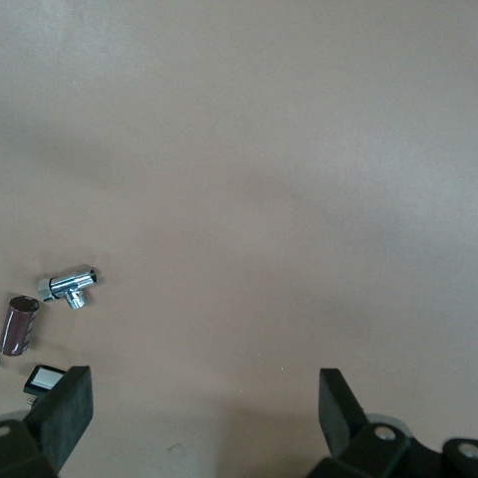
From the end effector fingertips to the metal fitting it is 0.291 m.
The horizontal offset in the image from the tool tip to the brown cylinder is 0.215 m to the left.
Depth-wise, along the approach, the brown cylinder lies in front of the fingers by 0.244 m.
